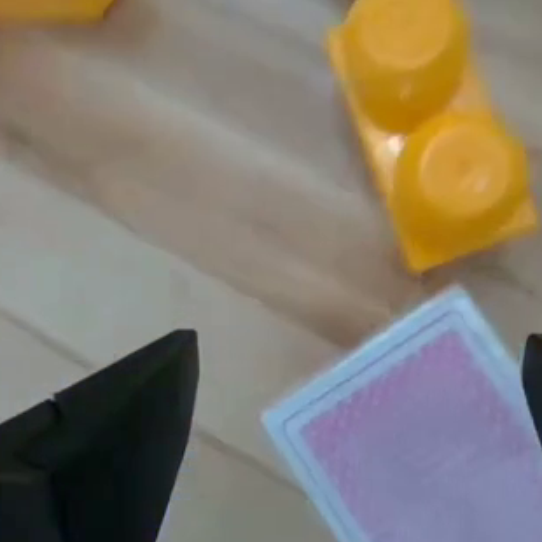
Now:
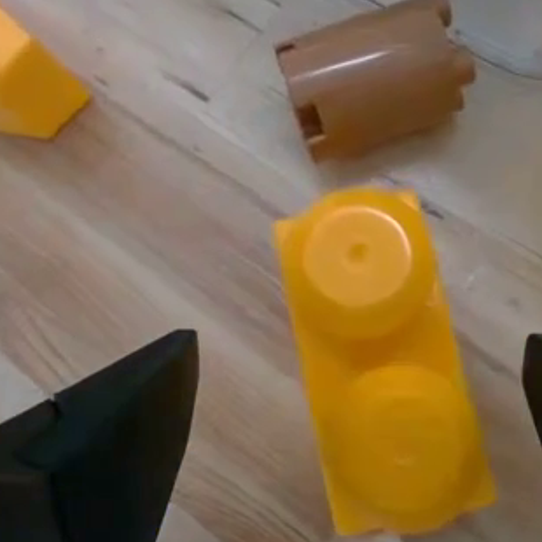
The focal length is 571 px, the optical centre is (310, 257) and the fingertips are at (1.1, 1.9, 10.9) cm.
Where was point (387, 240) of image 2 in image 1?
[430, 10]
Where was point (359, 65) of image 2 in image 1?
out of view
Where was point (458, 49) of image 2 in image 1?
out of view
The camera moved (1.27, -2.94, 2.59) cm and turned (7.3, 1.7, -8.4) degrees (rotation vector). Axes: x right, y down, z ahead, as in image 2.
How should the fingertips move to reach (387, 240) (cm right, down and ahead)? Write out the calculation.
Same point in image 1: (430, 10)
Lens distortion: small
Without the rotation = (430, 10) rotated by (-7.3, -1.7, 8.4) degrees = (436, 111)
Shift in y = 111 - 240 = -129 px
Pixels from centre = 111 - 257 = -146 px
Depth = (focal length × move down - pixels from centre × move ahead) / shift = (571 × (-2.94) - (-146) × 2.59) / (-129) = (-1678.74 - (-378.14)) / (-129) = -1300.6 / (-129) = 10.1 cm
Right of the camera = (x - centre x) × depth / focal length = (387 - 310) × 10.1 / 571 = 1.4 cm
Down from the camera = (y - centre y) × depth / focal length = (240 - 257) × 10.1 / 571 = -0.3 cm
Offset = (right, down, depth) - fingertips = (1.4, -0.3, 10.1) - (1.1, 1.9, 10.9) = (0.3, -2.2, -0.8) cm
Between the fingers? no
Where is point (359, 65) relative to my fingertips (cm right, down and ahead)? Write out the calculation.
Same point in image 1: out of view, so can't triangulate
Depth by eye ≈ 13.2 cm
Right of the camera = (x - centre x) × depth / focal length = (359 - 310) × 13.2 / 571 = 1.1 cm
Down from the camera = (y - centre y) × depth / focal length = (65 - 257) × 13.2 / 571 = -4.4 cm
Offset = (right, down, depth) - fingertips = (1.1, -4.4, 13.2) - (1.1, 1.9, 10.9) = (0.0, -6.3, 2.3) cm
Between the fingers? no
